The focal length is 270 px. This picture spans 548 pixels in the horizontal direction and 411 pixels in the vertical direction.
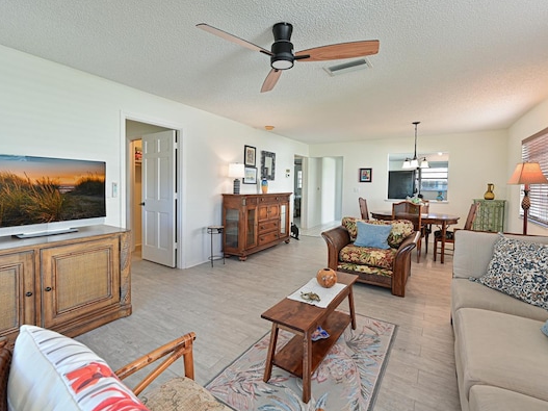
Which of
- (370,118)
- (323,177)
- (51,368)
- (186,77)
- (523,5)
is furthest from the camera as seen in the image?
(323,177)

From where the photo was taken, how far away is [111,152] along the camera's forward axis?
311 cm

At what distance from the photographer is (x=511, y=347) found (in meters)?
1.42

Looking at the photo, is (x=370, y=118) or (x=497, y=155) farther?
(x=497, y=155)

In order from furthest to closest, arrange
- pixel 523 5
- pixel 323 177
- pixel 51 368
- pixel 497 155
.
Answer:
1. pixel 323 177
2. pixel 497 155
3. pixel 523 5
4. pixel 51 368

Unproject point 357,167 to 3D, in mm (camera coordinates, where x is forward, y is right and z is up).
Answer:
(7183, 2198, 1020)

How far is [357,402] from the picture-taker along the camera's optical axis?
65.7 inches

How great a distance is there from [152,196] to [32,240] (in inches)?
88.4

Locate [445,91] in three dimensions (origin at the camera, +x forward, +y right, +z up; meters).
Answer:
(3.26, 2.07, 1.38)

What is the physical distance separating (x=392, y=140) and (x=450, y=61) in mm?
4397

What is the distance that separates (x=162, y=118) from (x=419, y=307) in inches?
153

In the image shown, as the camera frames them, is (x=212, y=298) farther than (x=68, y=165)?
Yes

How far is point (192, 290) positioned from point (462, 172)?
241 inches

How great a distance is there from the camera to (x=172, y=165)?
401 centimetres

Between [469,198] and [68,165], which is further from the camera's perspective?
[469,198]

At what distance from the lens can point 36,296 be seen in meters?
2.07

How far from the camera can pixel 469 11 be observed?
1763mm

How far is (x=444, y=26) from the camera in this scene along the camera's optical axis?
1932mm

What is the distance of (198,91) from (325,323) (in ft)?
9.72

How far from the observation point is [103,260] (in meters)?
2.48

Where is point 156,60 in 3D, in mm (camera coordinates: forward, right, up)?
(2549, -1112, 1370)

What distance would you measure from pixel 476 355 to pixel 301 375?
0.98 metres

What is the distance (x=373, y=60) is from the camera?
2.48 m
